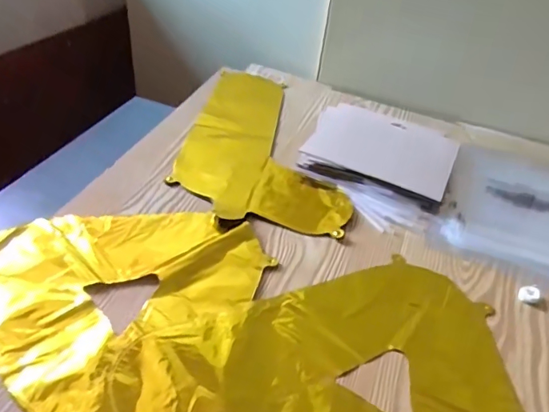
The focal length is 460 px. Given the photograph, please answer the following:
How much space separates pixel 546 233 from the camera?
0.66 m

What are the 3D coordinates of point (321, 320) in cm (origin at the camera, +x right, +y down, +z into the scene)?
(4.8, 11.7, 47.1)

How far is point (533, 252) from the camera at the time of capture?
0.65 meters

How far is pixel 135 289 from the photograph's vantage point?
1.561ft

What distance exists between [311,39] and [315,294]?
0.89 metres

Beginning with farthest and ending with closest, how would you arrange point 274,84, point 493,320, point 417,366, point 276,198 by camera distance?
point 274,84 > point 276,198 > point 493,320 > point 417,366

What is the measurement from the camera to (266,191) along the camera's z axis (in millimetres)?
621

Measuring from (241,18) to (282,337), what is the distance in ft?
3.19

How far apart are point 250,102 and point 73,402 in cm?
57.5

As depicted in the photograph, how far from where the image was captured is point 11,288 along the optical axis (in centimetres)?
45.5

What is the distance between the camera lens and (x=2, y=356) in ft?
1.30

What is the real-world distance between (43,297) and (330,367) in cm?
28.7

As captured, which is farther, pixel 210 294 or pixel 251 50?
pixel 251 50

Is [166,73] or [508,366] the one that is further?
[166,73]

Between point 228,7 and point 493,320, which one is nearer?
point 493,320

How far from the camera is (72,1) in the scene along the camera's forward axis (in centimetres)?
114.0

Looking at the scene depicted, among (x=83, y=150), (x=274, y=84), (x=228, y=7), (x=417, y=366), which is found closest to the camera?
(x=417, y=366)

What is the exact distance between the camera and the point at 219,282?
49.0 centimetres

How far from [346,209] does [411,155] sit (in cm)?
21.1

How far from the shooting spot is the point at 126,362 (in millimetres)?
408

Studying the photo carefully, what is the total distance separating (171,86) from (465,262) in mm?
898

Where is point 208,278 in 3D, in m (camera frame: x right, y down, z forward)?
(-0.071, 0.077, 0.493)

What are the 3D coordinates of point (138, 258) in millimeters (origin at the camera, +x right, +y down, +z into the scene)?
(-150, 57, 504)
